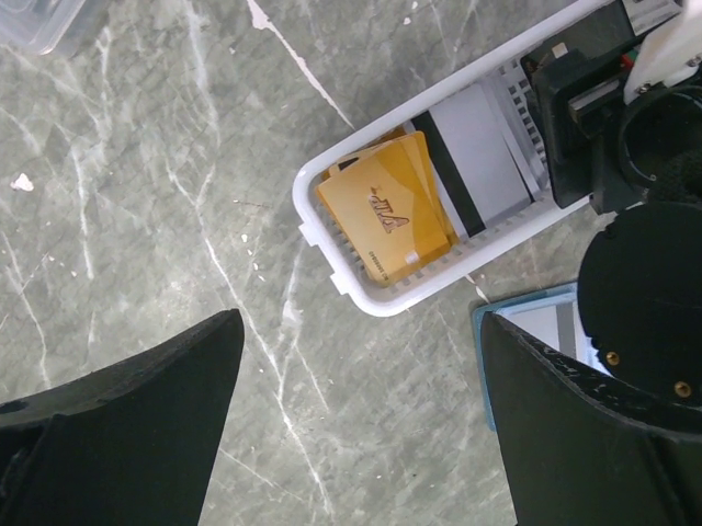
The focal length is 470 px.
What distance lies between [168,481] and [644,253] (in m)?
0.131

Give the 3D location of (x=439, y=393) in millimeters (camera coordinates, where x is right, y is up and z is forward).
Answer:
(67, -99, 354)

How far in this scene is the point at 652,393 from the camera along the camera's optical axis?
12.5 cm

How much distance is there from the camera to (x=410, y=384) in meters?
0.351

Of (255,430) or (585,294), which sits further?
(255,430)

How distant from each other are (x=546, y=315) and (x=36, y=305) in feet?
1.137

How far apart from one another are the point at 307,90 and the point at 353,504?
12.11 inches

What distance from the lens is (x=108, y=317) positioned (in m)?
0.324

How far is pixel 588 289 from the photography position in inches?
5.65

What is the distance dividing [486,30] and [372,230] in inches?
5.98

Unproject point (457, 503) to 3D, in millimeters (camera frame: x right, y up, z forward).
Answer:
(87, -195, 376)

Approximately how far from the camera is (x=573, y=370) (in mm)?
93

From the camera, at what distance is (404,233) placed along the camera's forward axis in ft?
0.978

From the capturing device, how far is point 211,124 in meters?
0.304

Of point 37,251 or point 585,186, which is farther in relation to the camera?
point 37,251

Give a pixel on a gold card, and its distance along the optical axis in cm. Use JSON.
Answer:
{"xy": [387, 219], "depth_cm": 29.2}

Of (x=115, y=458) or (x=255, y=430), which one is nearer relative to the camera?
(x=115, y=458)

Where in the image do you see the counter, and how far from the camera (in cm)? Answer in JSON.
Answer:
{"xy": [80, 164], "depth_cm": 30.3}

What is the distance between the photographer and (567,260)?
0.340m
